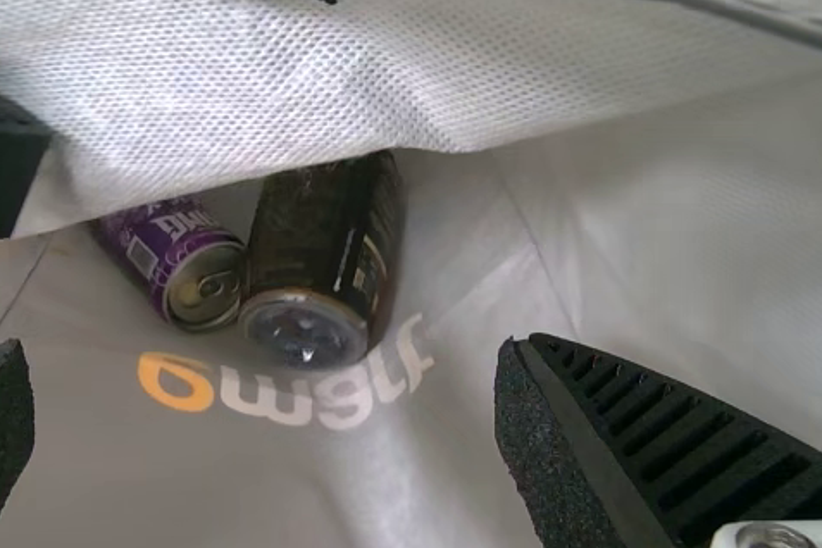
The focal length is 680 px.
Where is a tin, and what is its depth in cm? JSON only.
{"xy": [330, 219], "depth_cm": 31.7}
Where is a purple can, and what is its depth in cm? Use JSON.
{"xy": [168, 243], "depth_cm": 33.2}
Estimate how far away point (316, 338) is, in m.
0.317
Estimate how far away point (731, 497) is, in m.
0.072
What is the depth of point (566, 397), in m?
0.094
